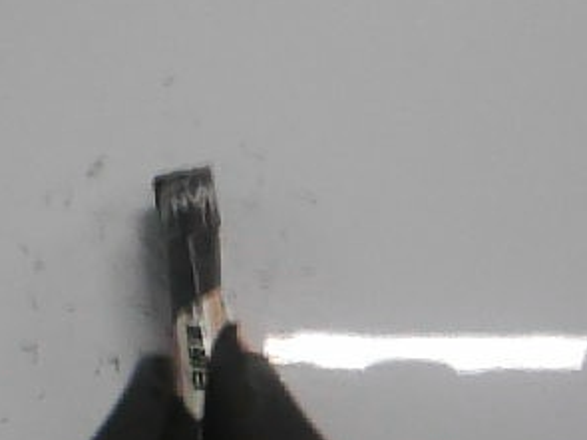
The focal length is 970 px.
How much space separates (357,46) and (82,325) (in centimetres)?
14.4

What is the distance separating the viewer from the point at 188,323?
31.9cm

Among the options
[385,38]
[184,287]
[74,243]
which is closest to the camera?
[184,287]

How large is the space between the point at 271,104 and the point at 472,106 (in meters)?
0.07

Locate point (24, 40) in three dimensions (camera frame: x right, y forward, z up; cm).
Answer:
(-9.9, 35.3, 6.6)

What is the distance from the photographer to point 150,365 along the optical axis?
0.12 meters

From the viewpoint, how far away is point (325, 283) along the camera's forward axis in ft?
1.15

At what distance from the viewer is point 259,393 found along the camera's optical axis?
0.11 m

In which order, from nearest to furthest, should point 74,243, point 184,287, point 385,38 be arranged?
point 184,287 → point 74,243 → point 385,38

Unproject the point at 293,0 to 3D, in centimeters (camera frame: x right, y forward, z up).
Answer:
(0.0, 36.6, 8.2)

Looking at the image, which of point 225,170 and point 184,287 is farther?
point 225,170

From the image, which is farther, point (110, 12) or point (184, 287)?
point (110, 12)

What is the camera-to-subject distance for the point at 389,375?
34.6 centimetres

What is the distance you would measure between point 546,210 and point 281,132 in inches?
3.90

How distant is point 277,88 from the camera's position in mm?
360

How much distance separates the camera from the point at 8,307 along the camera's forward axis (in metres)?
0.34

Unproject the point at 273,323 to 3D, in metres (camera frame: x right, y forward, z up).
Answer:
(-0.007, 0.345, -0.036)

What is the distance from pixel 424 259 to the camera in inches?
13.94

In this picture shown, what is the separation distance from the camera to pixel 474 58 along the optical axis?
36.9 centimetres

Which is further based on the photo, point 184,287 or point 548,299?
point 548,299

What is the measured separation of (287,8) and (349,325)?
120 mm

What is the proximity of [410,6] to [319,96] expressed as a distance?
49mm
